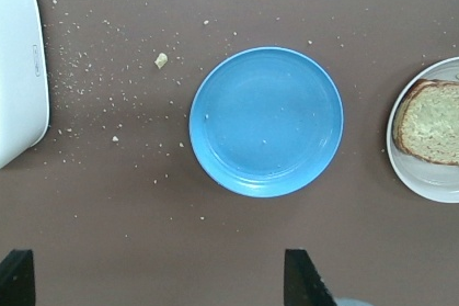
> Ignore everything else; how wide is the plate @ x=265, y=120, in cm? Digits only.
19.6
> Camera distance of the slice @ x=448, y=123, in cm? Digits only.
55.0
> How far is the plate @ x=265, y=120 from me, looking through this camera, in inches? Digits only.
22.0
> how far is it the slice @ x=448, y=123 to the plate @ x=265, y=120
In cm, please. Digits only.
23.8
